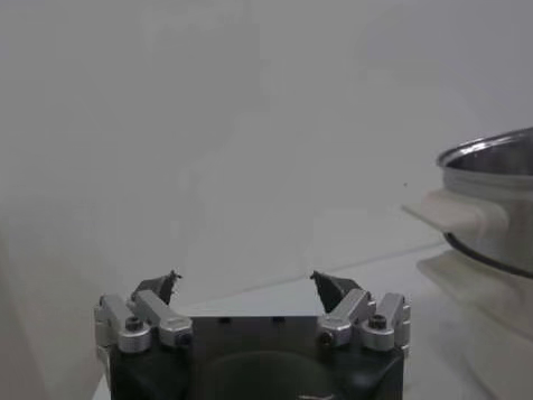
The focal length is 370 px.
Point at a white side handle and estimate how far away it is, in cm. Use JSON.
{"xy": [468, 217], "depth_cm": 27.1}
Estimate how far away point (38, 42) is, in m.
0.576
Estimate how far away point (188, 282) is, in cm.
68.5
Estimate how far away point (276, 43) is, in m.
0.601
